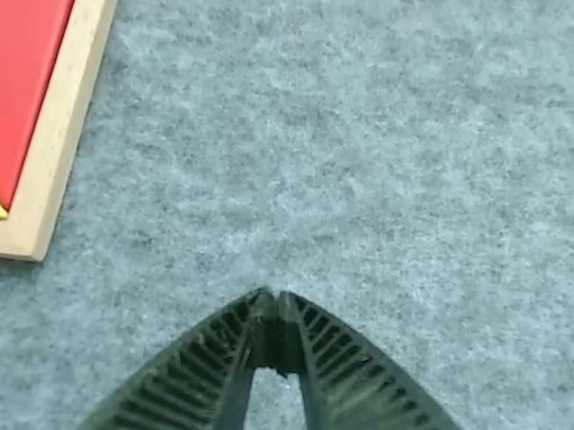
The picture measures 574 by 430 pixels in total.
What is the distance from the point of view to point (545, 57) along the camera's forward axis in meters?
0.17

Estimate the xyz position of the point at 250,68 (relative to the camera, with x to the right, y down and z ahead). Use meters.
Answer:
(-0.012, -0.050, 0.171)

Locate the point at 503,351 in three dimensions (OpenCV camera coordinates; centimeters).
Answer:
(6.3, 3.9, 14.4)

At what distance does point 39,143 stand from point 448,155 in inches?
4.96

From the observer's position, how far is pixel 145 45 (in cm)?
17.4

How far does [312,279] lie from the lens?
0.15m

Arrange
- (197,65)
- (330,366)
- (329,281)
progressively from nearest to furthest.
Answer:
(330,366), (329,281), (197,65)

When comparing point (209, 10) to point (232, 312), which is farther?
point (209, 10)

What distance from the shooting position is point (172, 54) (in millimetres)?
173

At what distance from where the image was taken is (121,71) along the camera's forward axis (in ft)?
0.56

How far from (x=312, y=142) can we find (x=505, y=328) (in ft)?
0.27

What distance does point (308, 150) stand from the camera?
0.16 m

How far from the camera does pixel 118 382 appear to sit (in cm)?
14.2

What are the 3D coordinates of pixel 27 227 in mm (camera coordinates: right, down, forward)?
(-73, 4, 146)

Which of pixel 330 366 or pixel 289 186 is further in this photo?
pixel 289 186

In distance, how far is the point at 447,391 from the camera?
0.14m

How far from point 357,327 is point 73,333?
0.08m

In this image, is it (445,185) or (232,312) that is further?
(445,185)

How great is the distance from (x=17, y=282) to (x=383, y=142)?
11.8cm

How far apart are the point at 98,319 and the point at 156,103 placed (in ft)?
0.23

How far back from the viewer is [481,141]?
6.45 inches

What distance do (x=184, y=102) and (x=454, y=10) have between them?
101mm

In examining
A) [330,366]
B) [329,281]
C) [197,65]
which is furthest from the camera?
[197,65]
